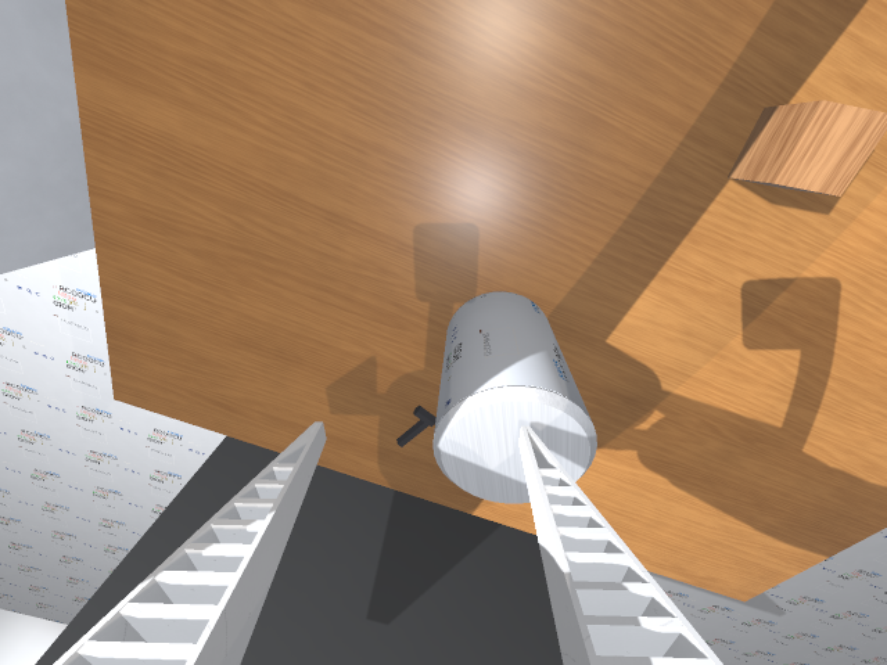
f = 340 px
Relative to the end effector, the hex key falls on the left.
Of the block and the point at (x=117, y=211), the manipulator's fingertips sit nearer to the block.
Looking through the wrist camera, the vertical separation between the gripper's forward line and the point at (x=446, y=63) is fourteen centimetres up.
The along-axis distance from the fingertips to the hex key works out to eleven centimetres.
